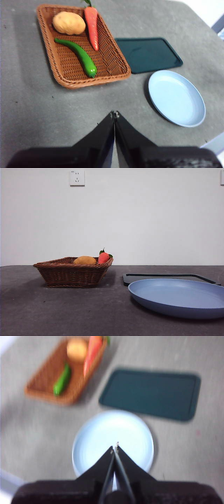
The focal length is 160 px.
whats closer to the camera the round orange-yellow fruit at (x=69, y=22) or the spot at pixel (x=51, y=107)
=> The spot at pixel (x=51, y=107).
How much is the distance from the brown woven wicker basket at (x=47, y=42) to the spot at pixel (x=19, y=13), in inches?
=> 8.3 inches.
If you measured straight from the round orange-yellow fruit at (x=69, y=22) to the spot at pixel (x=128, y=23) with a ruler, what would you get, in inches?
=> 12.0 inches.
How far into the scene is the spot at pixel (x=128, y=23), counting from the camera, in inches?
=> 26.6 inches.
What depth does the camera see the dark rectangular flat tray at (x=148, y=54) at, in inches?
=> 23.5 inches.
Please give distance of the spot at pixel (x=51, y=107) from the dark rectangular flat tray at (x=148, y=54). Use inches.
=> 15.6 inches.
From where this photo was taken, how far away is the brown woven wicker basket at (x=47, y=42), in inches?
=> 14.9 inches.
Check: the spot at pixel (x=19, y=13) nearer than 9.6 inches to camera?
=> No.
